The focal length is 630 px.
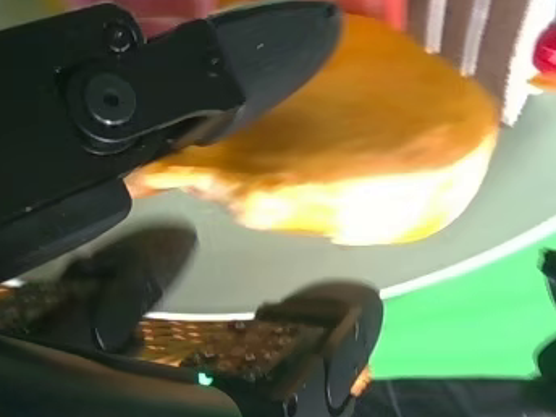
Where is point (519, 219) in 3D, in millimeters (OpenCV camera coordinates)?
(76, 3, 200)

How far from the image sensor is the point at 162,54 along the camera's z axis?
0.09 m

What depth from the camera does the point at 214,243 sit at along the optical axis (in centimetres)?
21.6

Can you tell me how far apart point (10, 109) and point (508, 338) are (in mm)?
558

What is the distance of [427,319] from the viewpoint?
491mm

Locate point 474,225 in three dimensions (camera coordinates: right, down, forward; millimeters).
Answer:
(64, 6, 209)

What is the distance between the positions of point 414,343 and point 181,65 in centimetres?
48.0

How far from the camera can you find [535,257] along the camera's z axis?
1.406 feet

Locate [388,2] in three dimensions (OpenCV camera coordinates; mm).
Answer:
(29, -54, 169)

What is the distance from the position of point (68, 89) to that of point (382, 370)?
54.8cm

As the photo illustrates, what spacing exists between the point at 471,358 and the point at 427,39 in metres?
0.48

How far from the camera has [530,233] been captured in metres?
0.20

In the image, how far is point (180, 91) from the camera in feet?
0.29

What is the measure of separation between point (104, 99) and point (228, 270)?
138 mm

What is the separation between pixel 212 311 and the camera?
207 mm

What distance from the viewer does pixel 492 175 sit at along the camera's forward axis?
20.8 cm

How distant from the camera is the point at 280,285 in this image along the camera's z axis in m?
0.22
